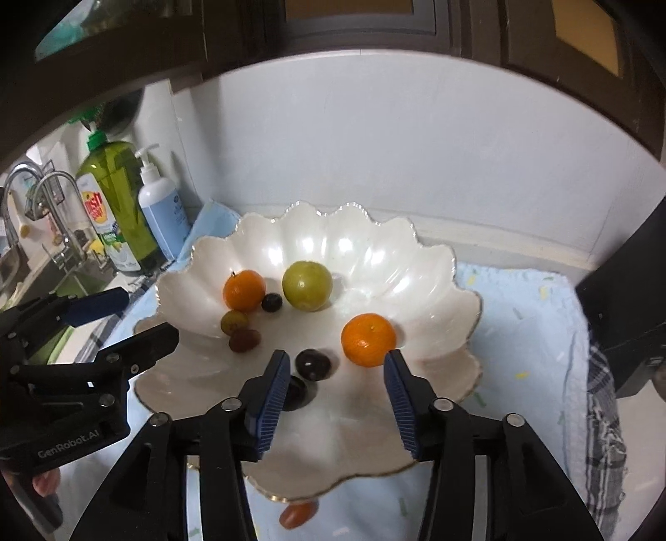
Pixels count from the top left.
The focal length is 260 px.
the point at (381, 388) distance to camera (centimetres): 19.0
camera depth of the point at (116, 269) (centimetres): 37.0
depth of the point at (377, 367) (centimetres): 20.5
